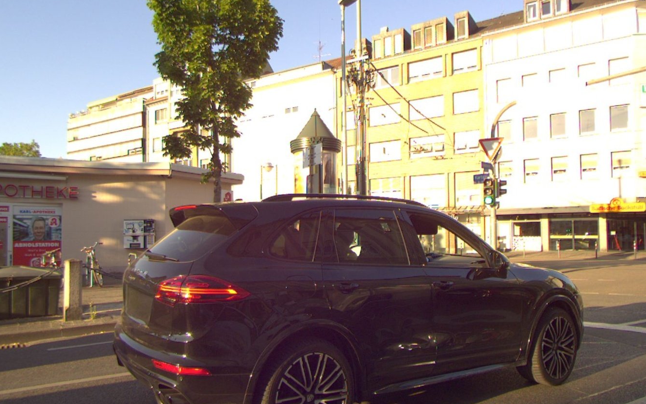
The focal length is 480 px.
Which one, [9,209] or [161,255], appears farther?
[9,209]

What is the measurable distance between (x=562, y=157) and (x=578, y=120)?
6523 millimetres

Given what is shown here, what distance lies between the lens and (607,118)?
3493 cm

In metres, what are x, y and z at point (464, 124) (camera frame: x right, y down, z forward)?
(11.23, -5.95, 39.45)

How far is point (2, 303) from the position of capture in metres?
7.93

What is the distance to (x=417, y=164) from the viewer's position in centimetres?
4122

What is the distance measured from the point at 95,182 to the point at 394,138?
2958 cm

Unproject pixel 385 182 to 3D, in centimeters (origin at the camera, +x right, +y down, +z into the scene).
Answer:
(547, -162, 4272)

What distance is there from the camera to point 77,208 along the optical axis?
1699 cm

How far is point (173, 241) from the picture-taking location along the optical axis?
11.1ft

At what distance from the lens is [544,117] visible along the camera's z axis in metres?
36.6

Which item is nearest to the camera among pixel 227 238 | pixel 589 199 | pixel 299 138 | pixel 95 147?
pixel 227 238

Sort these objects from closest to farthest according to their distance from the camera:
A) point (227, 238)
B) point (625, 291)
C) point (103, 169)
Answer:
point (227, 238)
point (625, 291)
point (103, 169)

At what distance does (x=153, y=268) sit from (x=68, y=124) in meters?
74.5

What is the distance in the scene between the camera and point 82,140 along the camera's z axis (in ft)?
215

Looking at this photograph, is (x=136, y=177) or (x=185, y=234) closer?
(x=185, y=234)

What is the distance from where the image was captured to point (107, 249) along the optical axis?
1731cm

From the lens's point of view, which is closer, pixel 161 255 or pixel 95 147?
pixel 161 255

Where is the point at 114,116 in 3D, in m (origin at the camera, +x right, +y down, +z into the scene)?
(-27.72, -10.82, 61.81)

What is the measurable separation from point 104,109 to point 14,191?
52.1 metres

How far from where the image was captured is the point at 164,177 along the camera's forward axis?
714 inches

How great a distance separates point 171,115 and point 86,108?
68328 millimetres

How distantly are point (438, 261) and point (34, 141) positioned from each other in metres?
86.8
